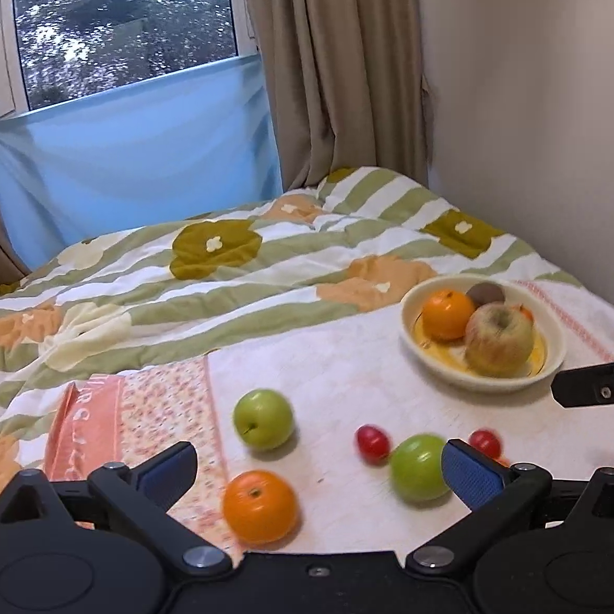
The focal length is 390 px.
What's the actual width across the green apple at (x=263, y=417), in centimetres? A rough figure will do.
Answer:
5 centimetres.
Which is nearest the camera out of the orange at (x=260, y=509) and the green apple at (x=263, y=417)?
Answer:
The orange.
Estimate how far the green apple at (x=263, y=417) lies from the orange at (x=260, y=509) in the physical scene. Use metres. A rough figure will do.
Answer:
0.08 metres.
